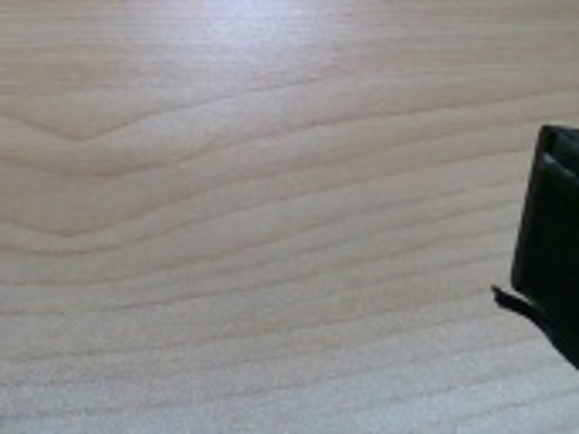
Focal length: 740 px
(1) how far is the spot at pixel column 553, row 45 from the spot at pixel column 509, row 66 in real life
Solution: Around 1.7 centimetres.
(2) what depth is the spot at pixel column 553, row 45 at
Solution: Around 20.8 centimetres.
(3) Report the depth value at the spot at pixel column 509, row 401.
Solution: Around 14.1 centimetres.
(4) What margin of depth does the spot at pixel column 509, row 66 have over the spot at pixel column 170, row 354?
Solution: Around 6.9 centimetres.
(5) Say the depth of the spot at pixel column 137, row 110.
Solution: Around 16.2 centimetres.
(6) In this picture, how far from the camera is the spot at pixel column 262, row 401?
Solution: Around 12.9 centimetres.
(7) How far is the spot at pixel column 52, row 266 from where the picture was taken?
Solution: Around 13.4 centimetres.
